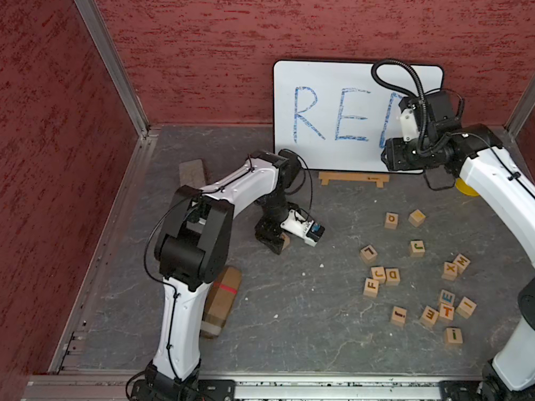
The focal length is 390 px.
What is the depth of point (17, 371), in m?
0.746
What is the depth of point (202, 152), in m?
1.177
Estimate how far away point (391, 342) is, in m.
0.830
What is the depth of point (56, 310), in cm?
86.1
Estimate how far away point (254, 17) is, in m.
0.974
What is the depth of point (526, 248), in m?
0.513
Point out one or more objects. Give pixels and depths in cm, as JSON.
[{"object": "wooden block letter F", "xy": [371, 287], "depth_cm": 88.0}, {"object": "wooden block right of T", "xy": [465, 307], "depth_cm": 85.0}, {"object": "wooden block letter i front", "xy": [452, 334], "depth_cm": 81.4}, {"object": "wooden board stand", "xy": [326, 177], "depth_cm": 106.0}, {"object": "wooden block letter I red", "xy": [399, 315], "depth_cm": 84.0}, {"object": "wooden block letter D", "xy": [392, 276], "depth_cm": 89.6}]
